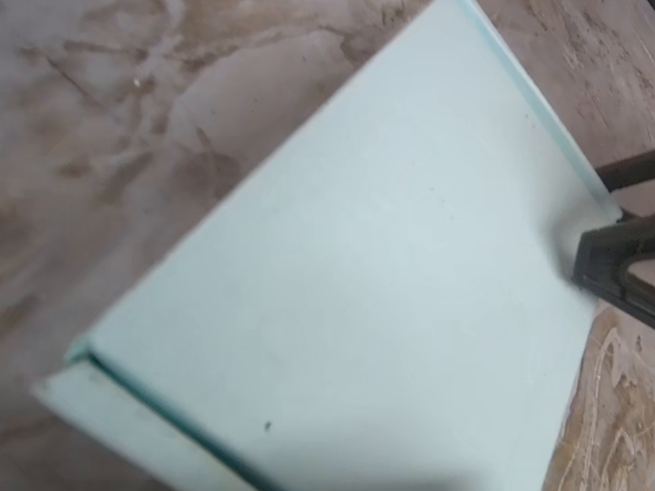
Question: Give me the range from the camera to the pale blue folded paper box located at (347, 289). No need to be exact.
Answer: 10 cm

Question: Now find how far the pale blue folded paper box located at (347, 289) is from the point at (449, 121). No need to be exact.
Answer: 6 cm

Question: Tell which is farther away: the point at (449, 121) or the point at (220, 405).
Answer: the point at (449, 121)

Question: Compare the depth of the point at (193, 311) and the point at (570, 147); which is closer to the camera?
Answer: the point at (193, 311)

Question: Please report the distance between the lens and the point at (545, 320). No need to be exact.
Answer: 13 cm

